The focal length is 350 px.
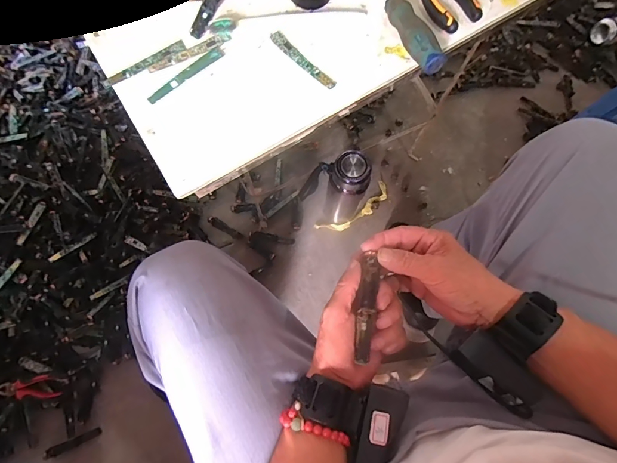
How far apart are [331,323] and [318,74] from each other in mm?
272

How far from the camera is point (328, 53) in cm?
40.2

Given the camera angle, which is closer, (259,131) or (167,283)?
(167,283)

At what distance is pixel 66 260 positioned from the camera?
2.295 ft

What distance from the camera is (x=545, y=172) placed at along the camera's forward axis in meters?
0.353

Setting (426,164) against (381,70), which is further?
(426,164)

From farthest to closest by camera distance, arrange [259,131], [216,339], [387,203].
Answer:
[387,203], [259,131], [216,339]

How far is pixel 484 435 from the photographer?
0.895ft

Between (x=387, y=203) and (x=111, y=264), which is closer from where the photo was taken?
(x=111, y=264)

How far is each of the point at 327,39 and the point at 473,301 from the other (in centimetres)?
32.8

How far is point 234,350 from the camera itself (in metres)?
0.322

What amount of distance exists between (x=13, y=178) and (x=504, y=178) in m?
0.880

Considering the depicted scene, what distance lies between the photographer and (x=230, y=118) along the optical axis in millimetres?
385

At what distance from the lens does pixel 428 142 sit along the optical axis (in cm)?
85.4

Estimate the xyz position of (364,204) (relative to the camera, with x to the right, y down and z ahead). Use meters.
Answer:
(0.133, -0.063, 0.821)

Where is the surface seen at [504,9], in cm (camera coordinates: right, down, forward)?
(23.9, -27.0, 42.3)

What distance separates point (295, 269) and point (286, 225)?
0.105 m

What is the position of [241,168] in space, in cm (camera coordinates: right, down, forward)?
(-7.3, -6.9, 38.0)

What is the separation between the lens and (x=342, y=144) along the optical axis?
0.859m

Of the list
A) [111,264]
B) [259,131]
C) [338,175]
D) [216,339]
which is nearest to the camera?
[216,339]

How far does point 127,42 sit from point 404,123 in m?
0.661

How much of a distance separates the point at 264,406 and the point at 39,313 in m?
0.618

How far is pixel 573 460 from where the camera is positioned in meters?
0.241
